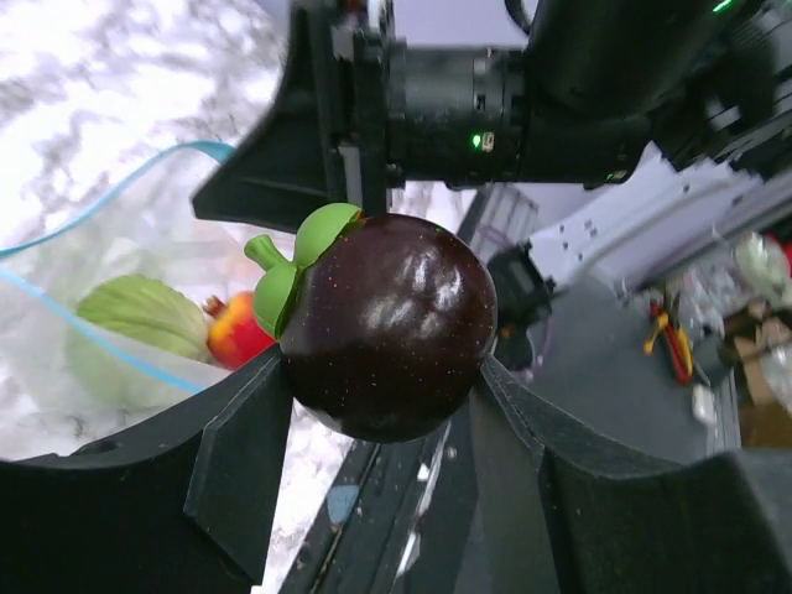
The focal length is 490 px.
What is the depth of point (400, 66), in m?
0.185
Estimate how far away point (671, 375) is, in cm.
81.5
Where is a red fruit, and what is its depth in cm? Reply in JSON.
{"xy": [238, 339], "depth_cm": 39.7}
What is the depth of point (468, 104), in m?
0.184
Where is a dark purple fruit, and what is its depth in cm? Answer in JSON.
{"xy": [389, 334], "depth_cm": 11.5}
